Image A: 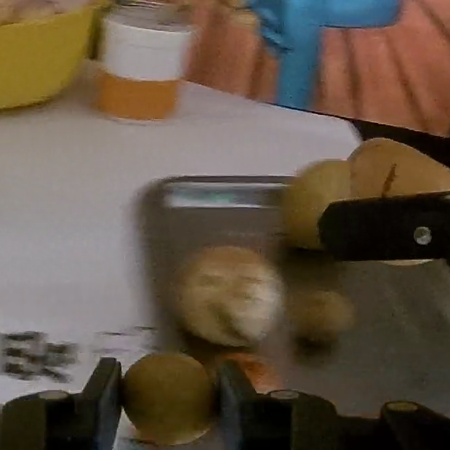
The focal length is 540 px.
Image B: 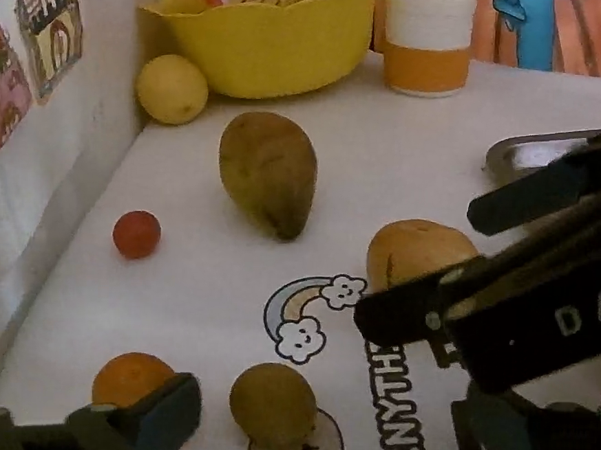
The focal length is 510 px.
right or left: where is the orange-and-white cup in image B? right
